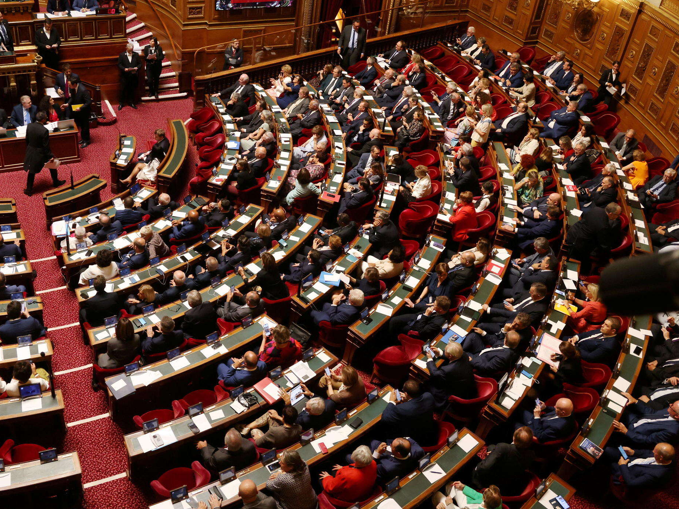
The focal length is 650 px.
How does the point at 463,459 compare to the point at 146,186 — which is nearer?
the point at 463,459

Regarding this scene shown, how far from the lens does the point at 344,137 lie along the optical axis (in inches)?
488

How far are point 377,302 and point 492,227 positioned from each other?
251cm

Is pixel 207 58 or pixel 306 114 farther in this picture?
pixel 207 58

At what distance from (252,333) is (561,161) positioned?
6.66 meters

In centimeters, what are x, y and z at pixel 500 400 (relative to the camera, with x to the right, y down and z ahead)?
(174, 158, 719)

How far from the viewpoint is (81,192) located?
1115 cm

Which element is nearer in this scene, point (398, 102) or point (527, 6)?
point (398, 102)

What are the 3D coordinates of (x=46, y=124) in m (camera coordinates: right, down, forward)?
(-5.95, -2.64, 12.74)

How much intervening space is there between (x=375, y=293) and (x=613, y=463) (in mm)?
3374

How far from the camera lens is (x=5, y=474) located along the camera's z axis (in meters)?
6.00

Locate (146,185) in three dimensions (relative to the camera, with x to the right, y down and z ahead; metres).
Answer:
(-3.47, -1.24, 11.39)

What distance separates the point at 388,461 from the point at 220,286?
3444 mm

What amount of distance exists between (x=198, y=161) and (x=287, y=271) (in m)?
4.65

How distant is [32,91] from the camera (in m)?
13.9

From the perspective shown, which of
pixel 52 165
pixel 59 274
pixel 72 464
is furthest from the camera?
pixel 52 165

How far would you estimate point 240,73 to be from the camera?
14.8m

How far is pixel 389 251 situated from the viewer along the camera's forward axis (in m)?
9.30

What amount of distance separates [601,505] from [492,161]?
6.04 metres

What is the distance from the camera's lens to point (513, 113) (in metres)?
12.8

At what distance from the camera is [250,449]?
637 centimetres

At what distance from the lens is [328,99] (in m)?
14.2

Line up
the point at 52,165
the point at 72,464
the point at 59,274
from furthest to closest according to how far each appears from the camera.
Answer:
1. the point at 52,165
2. the point at 59,274
3. the point at 72,464
